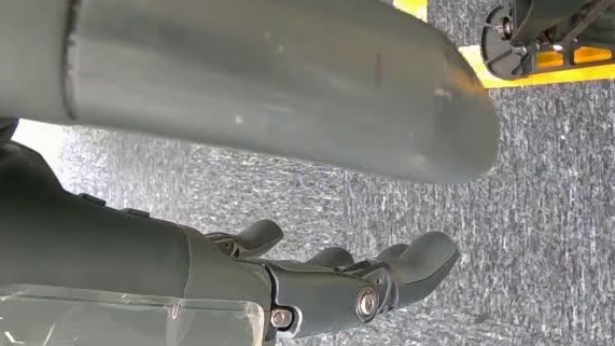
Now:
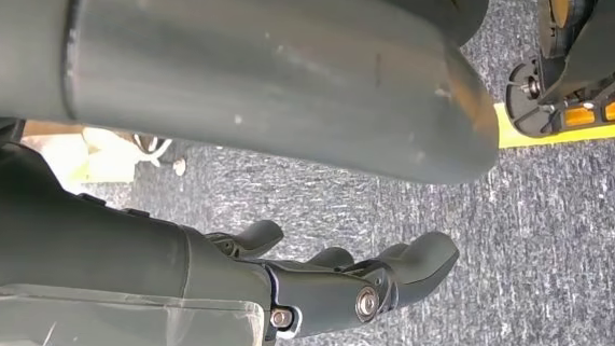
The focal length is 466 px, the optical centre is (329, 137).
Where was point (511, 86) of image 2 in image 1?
[487, 28]
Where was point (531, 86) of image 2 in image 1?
[505, 27]
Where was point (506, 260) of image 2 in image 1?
[470, 196]
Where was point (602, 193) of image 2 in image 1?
[564, 134]
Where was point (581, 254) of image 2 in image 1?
[539, 191]
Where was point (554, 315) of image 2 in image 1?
[509, 246]
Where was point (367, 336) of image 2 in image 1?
hidden
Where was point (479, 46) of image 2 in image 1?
out of view
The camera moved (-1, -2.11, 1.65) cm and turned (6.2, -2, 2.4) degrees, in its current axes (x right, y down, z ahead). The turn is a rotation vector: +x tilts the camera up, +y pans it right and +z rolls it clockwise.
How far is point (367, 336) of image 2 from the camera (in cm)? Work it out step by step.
Same point in image 1: hidden, so can't triangulate
Depth by eye ≈ 78.5 cm
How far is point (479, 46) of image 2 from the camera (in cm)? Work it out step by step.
Same point in image 1: out of view, so can't triangulate
Depth by eye ≈ 65.8 cm
